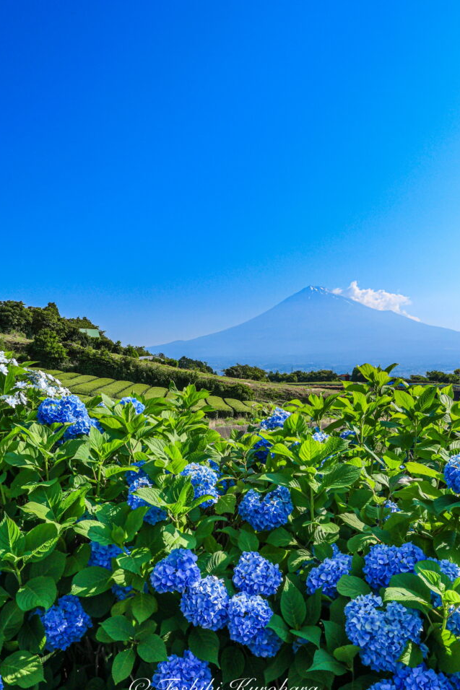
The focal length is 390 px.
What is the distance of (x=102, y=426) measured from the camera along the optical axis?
1919 mm

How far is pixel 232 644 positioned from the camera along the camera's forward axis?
1.17 m

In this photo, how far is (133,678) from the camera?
3.84ft

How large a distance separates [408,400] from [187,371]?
28.8 m

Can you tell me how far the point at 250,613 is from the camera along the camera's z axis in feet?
3.41

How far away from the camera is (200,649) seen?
1.08 metres

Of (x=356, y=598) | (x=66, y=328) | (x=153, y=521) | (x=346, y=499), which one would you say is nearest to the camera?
(x=356, y=598)

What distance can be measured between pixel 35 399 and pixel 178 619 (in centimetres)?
156

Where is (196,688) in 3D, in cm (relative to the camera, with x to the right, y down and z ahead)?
(-9, 93, 104)

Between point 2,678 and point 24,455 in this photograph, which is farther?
point 24,455

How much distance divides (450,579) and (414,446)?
0.82 metres

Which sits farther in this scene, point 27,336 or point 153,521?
point 27,336

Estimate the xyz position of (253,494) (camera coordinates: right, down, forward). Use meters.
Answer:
(0.08, 0.53, 1.38)

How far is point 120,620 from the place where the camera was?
1.08m

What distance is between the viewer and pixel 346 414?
2.06 meters

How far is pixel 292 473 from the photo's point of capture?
135 cm

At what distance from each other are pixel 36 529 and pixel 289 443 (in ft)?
3.05

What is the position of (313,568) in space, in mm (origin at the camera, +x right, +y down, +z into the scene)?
(249, 675, 1172)

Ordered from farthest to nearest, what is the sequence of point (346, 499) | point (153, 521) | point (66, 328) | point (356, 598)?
1. point (66, 328)
2. point (346, 499)
3. point (153, 521)
4. point (356, 598)

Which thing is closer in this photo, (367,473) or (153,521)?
(153,521)

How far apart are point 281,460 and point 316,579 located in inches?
17.2

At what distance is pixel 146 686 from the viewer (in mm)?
1122

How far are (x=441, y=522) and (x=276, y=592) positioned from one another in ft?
1.83
